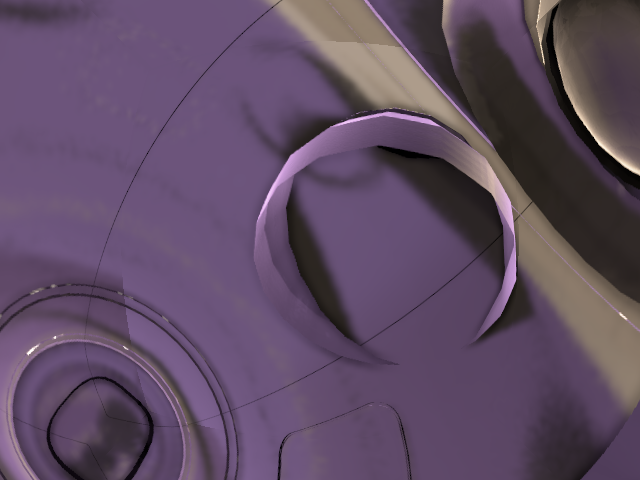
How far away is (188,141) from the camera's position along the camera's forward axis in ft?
0.401

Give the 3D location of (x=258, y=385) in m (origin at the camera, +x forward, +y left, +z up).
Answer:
(0.177, 0.050, -0.118)

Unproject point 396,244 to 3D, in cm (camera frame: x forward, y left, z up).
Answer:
(14.1, -4.4, -0.3)

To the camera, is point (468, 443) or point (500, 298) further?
point (500, 298)

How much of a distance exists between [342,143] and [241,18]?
0.083m

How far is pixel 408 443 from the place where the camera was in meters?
0.089

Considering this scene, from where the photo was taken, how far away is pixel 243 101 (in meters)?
0.118

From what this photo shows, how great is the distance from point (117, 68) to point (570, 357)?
0.733 feet

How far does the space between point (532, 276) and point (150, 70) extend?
0.204 meters

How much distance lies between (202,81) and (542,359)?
0.202 meters

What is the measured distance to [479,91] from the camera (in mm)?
68

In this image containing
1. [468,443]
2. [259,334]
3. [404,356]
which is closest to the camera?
[468,443]

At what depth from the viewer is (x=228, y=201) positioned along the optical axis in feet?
0.505

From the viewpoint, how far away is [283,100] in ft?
0.403

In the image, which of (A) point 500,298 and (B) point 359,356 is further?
(B) point 359,356

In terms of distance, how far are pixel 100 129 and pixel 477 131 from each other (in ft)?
0.662

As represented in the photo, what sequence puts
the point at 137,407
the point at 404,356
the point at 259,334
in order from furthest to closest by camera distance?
the point at 137,407
the point at 259,334
the point at 404,356

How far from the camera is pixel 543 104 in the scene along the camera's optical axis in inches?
2.63

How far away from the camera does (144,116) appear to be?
3.82 inches

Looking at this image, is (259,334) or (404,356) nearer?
(404,356)

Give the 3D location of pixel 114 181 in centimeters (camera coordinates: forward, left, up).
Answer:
(11.3, 12.2, 3.5)

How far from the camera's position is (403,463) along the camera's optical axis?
0.266 feet

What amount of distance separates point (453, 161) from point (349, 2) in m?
0.104
